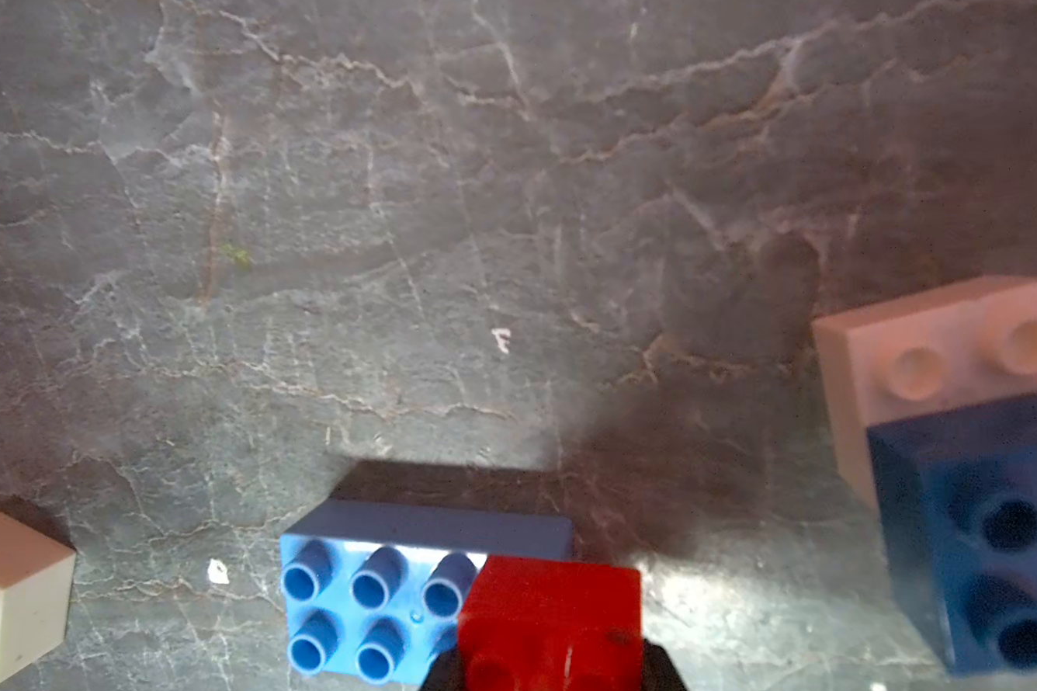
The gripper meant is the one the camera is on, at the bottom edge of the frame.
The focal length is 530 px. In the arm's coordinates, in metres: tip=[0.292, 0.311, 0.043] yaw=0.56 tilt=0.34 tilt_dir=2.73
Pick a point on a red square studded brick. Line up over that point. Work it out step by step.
Red square studded brick: pixel (552, 608)
Spot straight below the gripper: (540, 685)
Error right in the picture ≈ 0.002 m
Error up in the picture ≈ 0.016 m
Picture right, in the arm's axes = (cos(yaw), sin(yaw)) = (cos(0.56), sin(0.56)) = (0.847, 0.531)
Picture up, in the arm's axes = (-sin(yaw), cos(yaw)) = (-0.531, 0.847)
Move = error right · picture right + error up · picture up = 0.002 · (0.847, 0.531) + 0.016 · (-0.531, 0.847) = (-0.007, 0.015) m
New position = tip + move = (0.292, 0.311) + (-0.007, 0.015) = (0.285, 0.326) m
Distance to move = √((-0.007)² + 0.015²) = 0.017 m
Lined up to begin with (within 0.02 m)? 0.017 < 0.02, so yes
